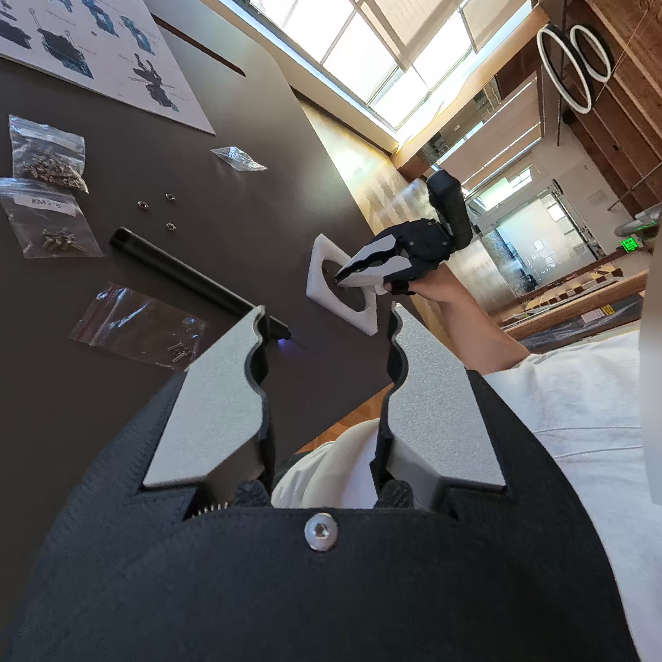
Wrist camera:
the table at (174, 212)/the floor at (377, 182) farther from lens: The floor.
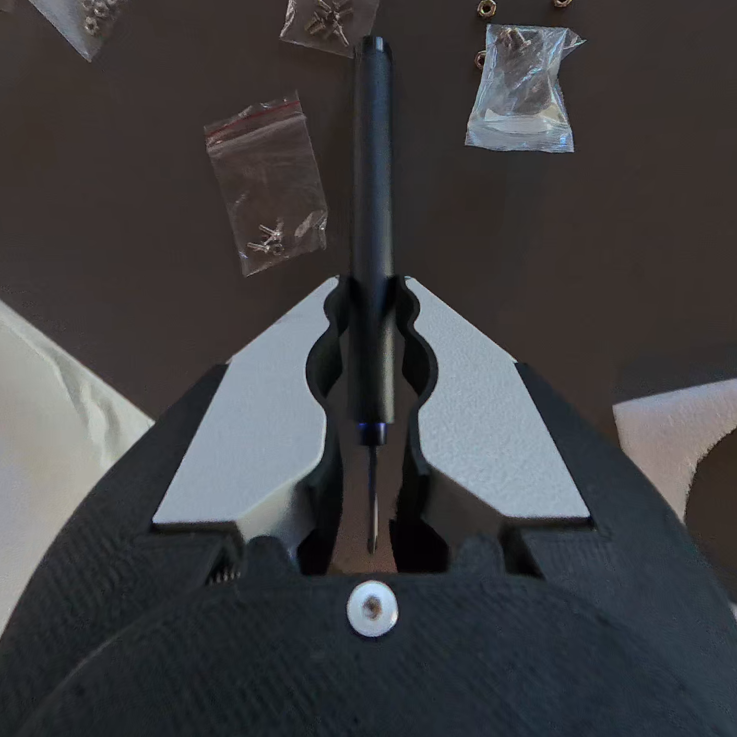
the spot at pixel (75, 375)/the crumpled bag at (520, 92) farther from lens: The spot at pixel (75, 375).
